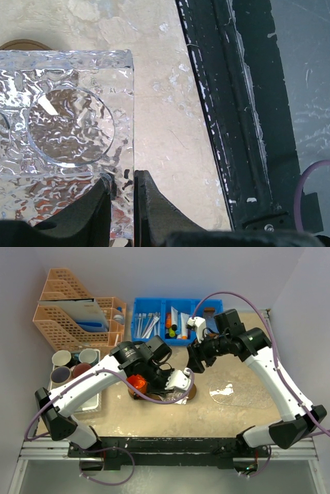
Which is closer to where the photo was taken from, the holder seen at (63, 125) or the surface at (211, 216)? Answer in JSON.
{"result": "holder seen at (63, 125)"}
Which is closer to where the photo was taken from, the surface at (254, 21) or the tray seen at (24, 44)? Answer in JSON.
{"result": "tray seen at (24, 44)"}
Which is closer to where the photo was taken from, the surface at (201, 44) or the surface at (42, 214)? Answer in JSON.
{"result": "surface at (42, 214)"}
Give me the depth of the surface at (236, 81). In inches, please. Answer in JSON.
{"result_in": 14.3}
Estimate how far from the lens the surface at (256, 34) is. In inches, please. Answer in JSON.
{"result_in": 13.9}
At what distance from the camera does the surface at (192, 204) appear in inches? Answer in JSON.
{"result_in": 15.3}
Estimate the distance that separates the holder seen at (63, 125) and the tray seen at (24, 44). In inches, please. Answer in JSON.
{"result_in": 9.9}
Can you measure the surface at (211, 216) to the surface at (42, 214) in inches? Answer in JSON.
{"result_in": 12.4}
